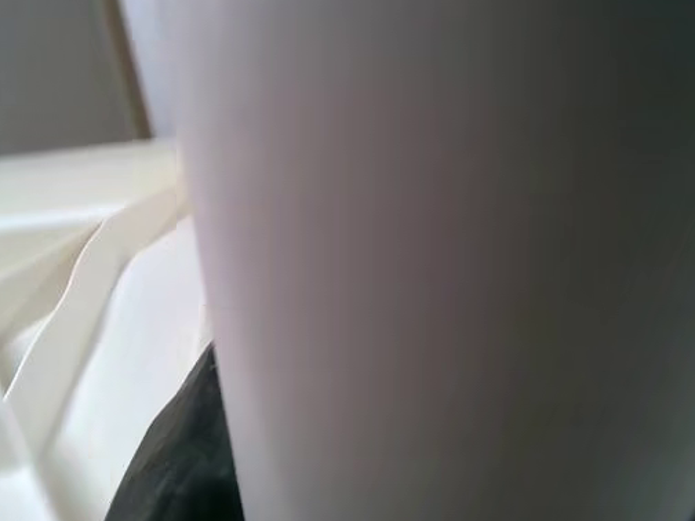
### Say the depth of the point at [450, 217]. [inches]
The point at [450, 217] sits 1.7 inches from the camera.

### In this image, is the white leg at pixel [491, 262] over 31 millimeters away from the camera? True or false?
true

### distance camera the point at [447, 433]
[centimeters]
The point at [447, 433] is at a depth of 5.3 centimeters.

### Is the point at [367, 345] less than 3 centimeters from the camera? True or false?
false

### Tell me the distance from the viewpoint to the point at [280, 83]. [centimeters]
From where the picture was taken, the point at [280, 83] is about 4.6 centimeters away.

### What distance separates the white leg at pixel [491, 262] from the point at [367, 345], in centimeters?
The vector from the white leg at pixel [491, 262] to the point at [367, 345] has a length of 1.4 centimeters.

